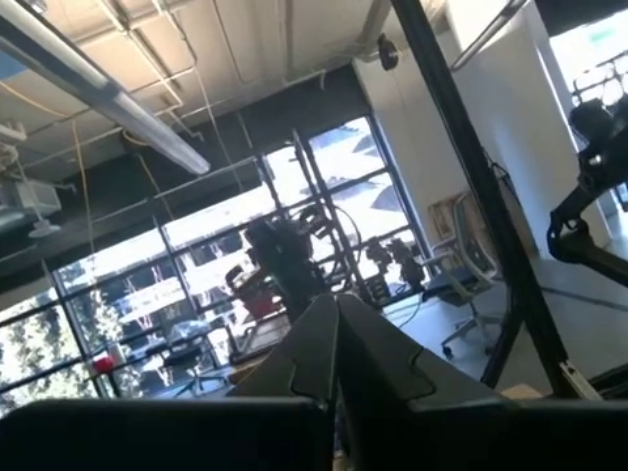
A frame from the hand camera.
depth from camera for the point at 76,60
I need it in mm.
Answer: 1761
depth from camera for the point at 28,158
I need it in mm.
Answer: 3870
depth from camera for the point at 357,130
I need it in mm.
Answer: 4748
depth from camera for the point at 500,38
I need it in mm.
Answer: 4238
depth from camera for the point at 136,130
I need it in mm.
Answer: 2650
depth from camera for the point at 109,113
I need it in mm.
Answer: 2280
